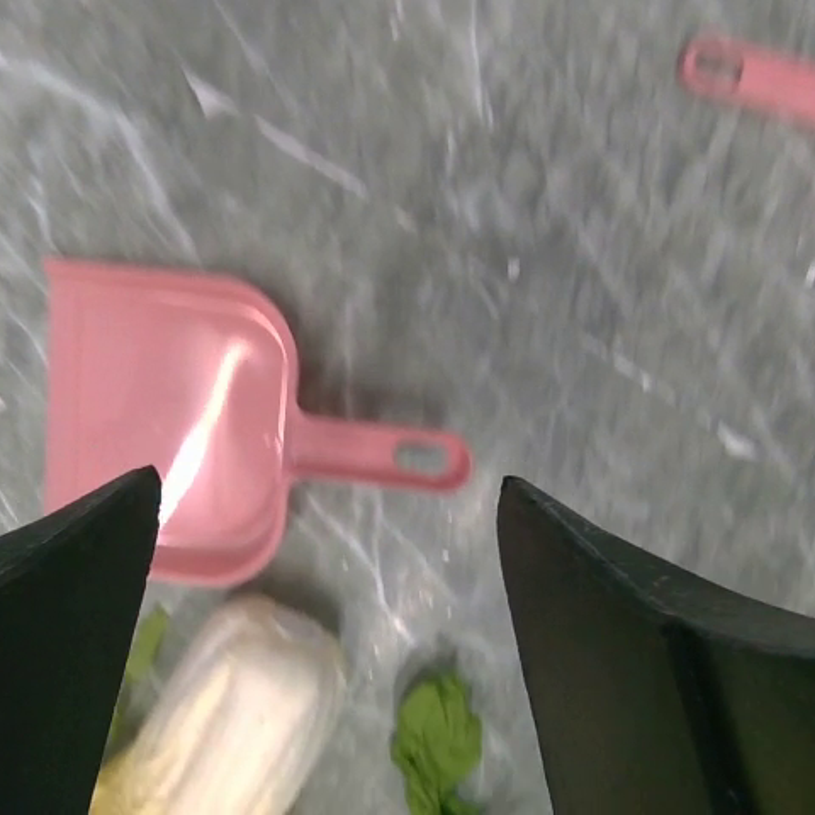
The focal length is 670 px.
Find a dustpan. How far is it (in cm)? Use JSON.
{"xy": [174, 365], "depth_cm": 31.7}
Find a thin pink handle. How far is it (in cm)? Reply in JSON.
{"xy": [736, 72], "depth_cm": 30.2}
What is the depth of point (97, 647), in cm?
11.2
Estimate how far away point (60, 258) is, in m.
0.31
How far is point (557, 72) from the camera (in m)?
0.30
